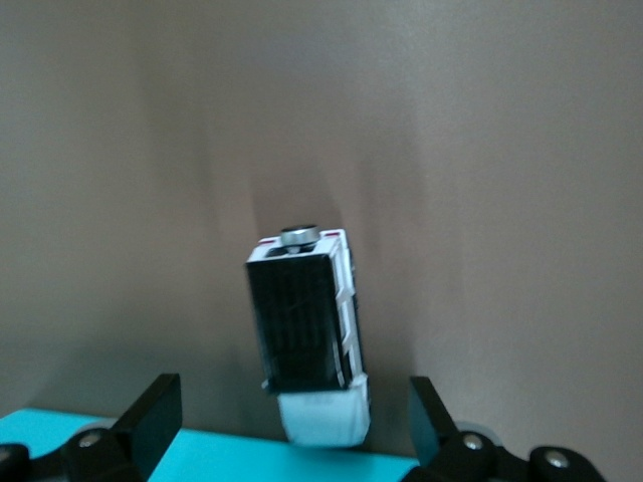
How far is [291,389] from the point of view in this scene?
0.478ft

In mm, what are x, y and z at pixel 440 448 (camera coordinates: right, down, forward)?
(33, 59, 110)

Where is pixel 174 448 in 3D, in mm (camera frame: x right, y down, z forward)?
(-74, 102, 190)

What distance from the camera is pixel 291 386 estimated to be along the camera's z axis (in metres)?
0.145

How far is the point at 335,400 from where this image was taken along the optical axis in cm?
15.0

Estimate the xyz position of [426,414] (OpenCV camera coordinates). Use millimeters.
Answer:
(32, 54, 121)

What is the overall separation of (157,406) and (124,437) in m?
0.016

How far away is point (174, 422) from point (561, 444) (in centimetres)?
15.9

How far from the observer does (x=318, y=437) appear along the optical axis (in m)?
0.157

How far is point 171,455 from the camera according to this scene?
0.608ft

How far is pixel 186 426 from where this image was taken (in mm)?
201

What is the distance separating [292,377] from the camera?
0.474ft

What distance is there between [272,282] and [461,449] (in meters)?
0.078

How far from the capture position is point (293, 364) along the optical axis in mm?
144

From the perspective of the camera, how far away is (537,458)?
0.097 metres
